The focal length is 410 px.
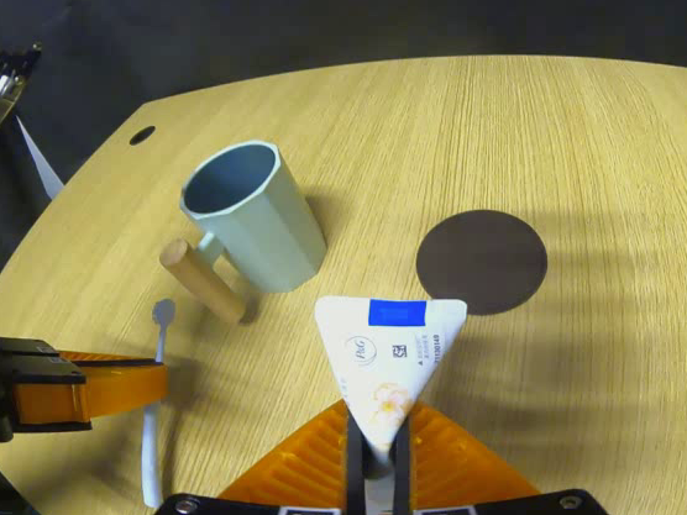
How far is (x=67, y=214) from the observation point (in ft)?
1.479

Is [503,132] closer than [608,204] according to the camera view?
No

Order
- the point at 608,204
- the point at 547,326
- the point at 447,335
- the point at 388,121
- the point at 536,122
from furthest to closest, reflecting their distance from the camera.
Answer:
1. the point at 388,121
2. the point at 536,122
3. the point at 608,204
4. the point at 547,326
5. the point at 447,335

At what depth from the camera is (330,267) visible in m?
0.262

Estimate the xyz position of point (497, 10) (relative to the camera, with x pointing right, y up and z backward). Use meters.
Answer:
(0.176, 0.327, -0.350)

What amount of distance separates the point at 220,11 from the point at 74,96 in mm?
390

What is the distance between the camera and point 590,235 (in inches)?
8.60

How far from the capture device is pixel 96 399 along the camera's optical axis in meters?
0.157

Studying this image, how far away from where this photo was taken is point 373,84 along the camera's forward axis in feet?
1.401

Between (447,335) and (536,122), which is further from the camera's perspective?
(536,122)

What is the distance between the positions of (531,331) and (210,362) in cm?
19.5

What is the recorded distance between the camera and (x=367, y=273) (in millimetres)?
250

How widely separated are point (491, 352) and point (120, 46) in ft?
2.477

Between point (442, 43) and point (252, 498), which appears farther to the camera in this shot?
point (442, 43)

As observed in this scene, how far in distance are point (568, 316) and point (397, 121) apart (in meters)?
0.262

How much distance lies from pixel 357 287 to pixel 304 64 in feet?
1.411

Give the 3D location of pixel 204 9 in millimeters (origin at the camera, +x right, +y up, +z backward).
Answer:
(-213, 405, -442)

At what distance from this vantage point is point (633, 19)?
0.918 feet

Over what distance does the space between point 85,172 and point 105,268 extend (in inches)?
12.33

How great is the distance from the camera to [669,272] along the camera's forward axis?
0.597 feet

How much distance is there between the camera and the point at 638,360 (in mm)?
160

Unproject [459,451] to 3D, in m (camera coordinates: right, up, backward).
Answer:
(0.033, -0.067, -0.103)

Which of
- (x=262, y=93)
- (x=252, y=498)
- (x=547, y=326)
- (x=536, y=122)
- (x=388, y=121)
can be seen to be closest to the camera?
(x=252, y=498)
